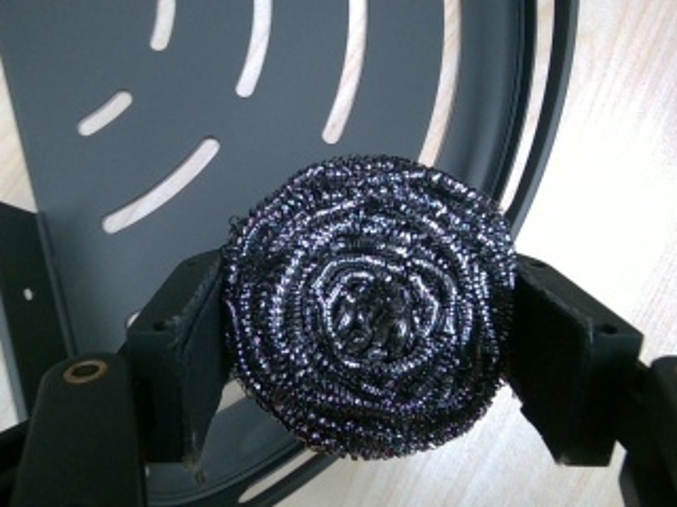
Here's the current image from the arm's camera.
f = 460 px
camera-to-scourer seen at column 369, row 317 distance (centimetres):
8
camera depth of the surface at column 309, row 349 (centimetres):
8
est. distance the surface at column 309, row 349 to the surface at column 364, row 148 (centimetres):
12
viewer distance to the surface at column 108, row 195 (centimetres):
18
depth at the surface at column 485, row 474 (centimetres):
18
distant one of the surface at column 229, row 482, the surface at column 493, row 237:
surface at column 229, row 482
